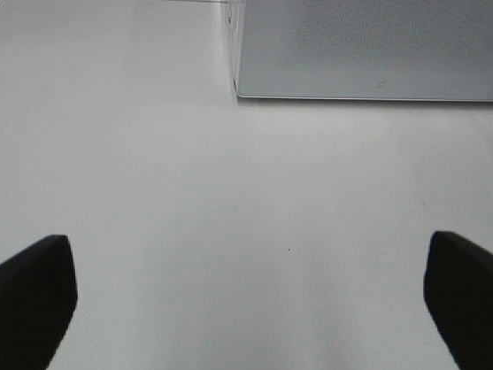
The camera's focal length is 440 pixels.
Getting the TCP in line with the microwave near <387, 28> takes 15.1 cm right and 2.7 cm up.
